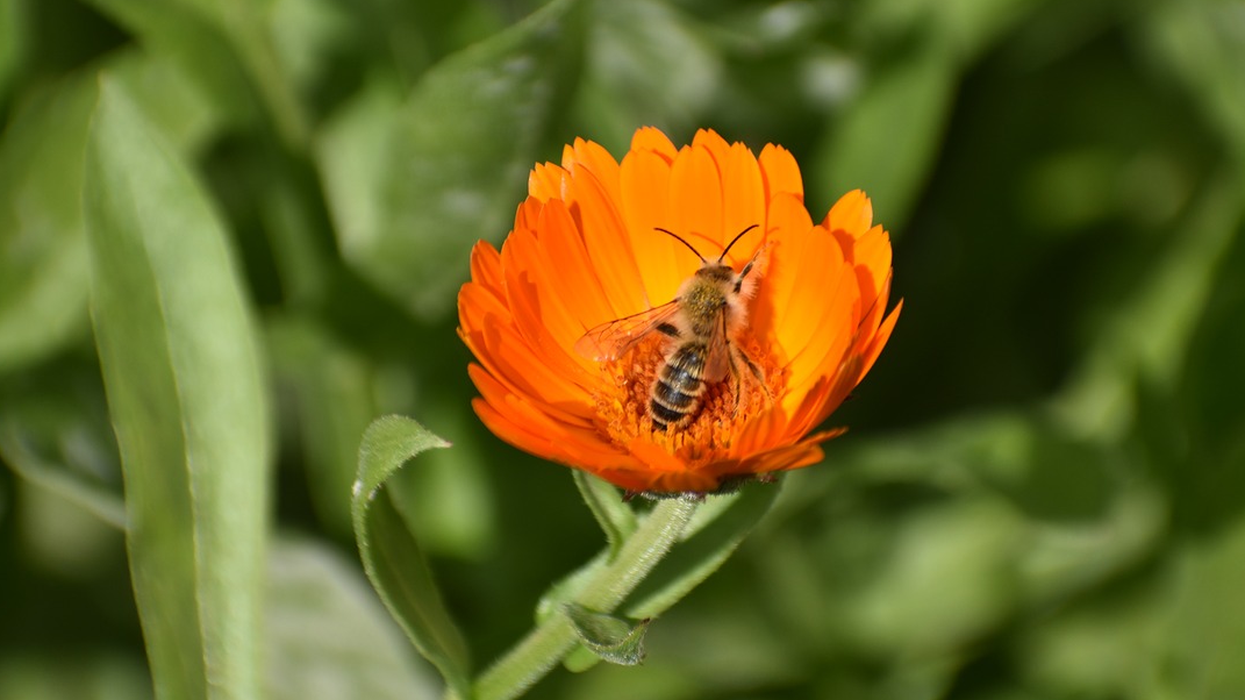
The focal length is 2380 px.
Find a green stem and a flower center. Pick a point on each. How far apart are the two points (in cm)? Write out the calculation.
Green stem: pixel (249, 20), depth ≈ 24.9 cm
Flower center: pixel (698, 407), depth ≈ 22.5 cm
Offset across the image ≈ 6.1 cm
Depth offset = 24.9 - 22.5 = 2.4 cm
Distance = √(offset across the image² + depth offset²) = √(6.1² + 2.4²) = 6.6 cm
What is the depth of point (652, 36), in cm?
28.3
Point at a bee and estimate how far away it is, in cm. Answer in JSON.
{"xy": [688, 337], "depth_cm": 23.2}
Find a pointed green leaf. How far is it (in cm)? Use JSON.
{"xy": [452, 156], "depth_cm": 25.4}
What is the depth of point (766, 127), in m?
0.31
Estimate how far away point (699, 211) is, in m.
0.22
